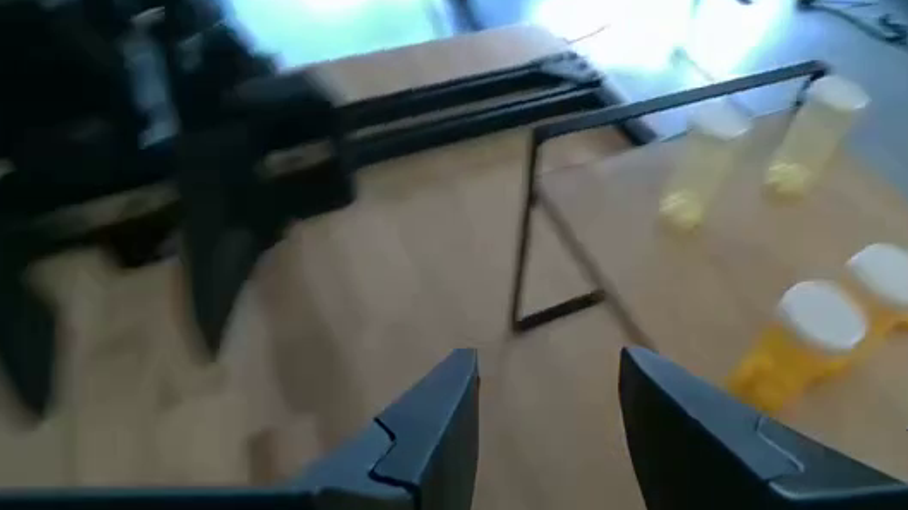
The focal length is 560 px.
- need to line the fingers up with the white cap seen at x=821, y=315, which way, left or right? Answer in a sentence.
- For alignment with the white cap seen at x=821, y=315, the direction of travel is right.
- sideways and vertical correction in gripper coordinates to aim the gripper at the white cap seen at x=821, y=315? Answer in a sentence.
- The gripper should go 9.4 centimeters to the right and 2.1 centimeters down.
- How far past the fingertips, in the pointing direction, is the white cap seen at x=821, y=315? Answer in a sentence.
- Moving straight along its axis, the tool tip reaches the level of the white cap seen at x=821, y=315 after 7.0 centimeters.
